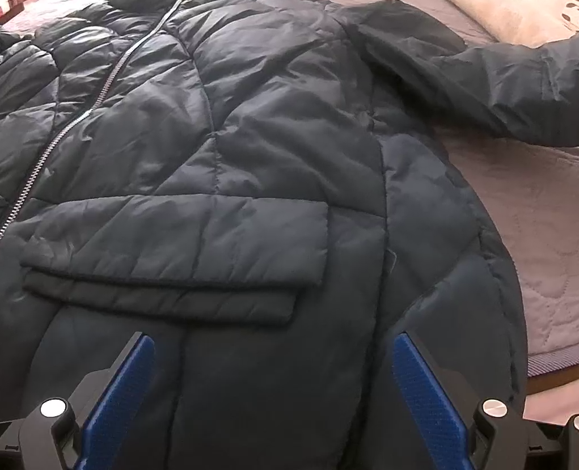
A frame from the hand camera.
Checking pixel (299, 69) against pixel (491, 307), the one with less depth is pixel (491, 307).
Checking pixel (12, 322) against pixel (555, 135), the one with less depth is pixel (12, 322).
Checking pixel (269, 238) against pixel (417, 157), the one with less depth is pixel (269, 238).
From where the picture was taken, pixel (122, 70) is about 25.0 centimetres away.
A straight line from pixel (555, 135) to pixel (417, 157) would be 14.3 centimetres long.
